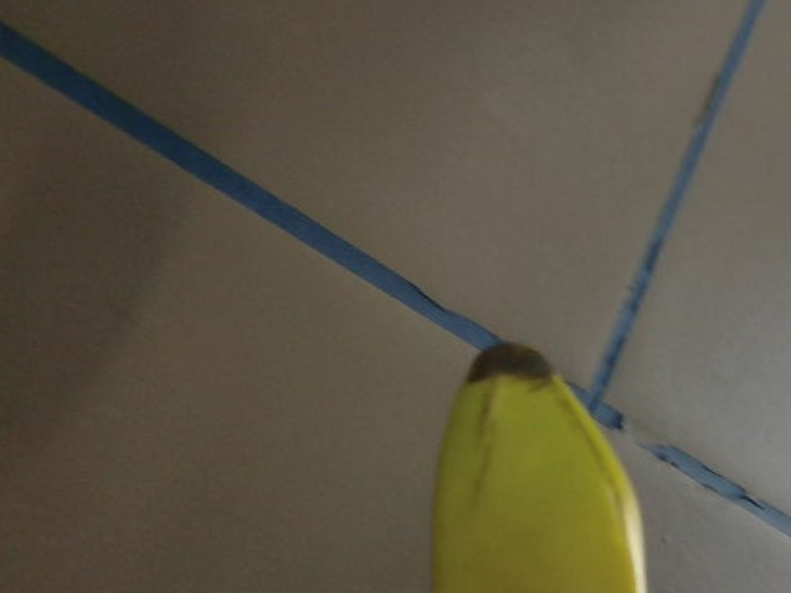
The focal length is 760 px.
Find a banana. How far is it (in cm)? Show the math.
Location: (539, 570)
Edge pixels: (434, 514), (639, 514)
Span in pixels = 639 − 434 = 205 px
Real span ≈ 3.5 cm
Distance = focal length × real span ÷ span in pixels = 760 × 3.5 ÷ 205 = 13.0 cm
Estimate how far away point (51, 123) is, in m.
0.27
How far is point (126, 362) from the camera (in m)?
0.29
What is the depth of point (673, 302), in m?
0.41
